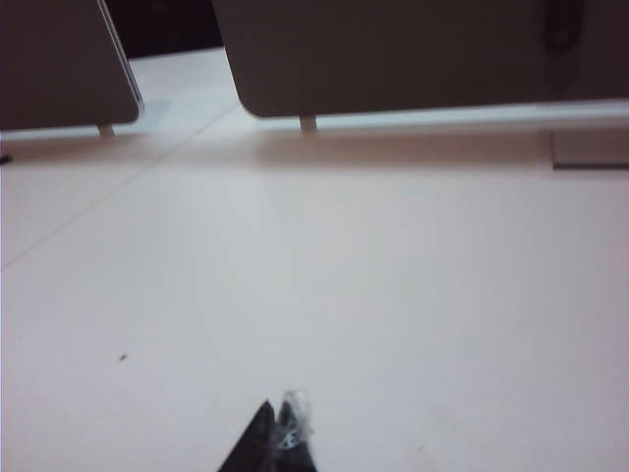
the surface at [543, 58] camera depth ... 50 cm
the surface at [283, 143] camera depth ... 64 cm
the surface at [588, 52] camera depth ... 48 cm
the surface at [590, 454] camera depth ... 21 cm
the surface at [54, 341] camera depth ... 35 cm
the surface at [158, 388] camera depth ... 29 cm
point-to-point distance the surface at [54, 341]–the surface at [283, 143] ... 39 cm
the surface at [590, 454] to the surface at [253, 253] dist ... 29 cm
